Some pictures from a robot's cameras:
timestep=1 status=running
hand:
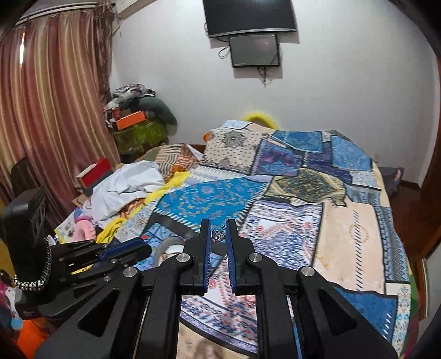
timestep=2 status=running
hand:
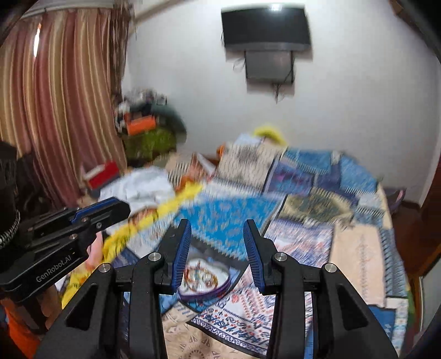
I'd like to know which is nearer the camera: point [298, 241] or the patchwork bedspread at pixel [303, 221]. point [298, 241]
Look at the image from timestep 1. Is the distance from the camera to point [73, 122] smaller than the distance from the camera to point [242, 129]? no
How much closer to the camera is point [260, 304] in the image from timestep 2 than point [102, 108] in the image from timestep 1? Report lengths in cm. 132.1 cm
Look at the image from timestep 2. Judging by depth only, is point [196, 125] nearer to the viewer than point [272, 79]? no
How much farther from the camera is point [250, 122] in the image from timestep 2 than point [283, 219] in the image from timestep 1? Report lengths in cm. 115.6 cm
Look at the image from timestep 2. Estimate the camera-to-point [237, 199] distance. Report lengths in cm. 51.9 cm
